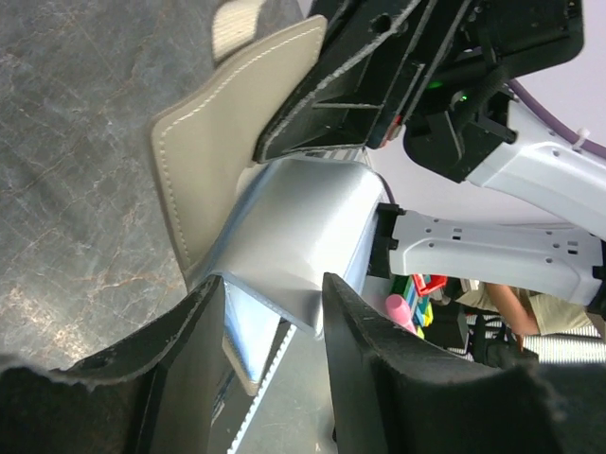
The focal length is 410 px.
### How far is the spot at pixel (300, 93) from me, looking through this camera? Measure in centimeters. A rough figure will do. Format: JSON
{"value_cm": 18}

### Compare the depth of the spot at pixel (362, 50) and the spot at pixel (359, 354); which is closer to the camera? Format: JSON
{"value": "spot at pixel (359, 354)"}

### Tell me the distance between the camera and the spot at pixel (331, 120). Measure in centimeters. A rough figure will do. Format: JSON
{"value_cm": 21}

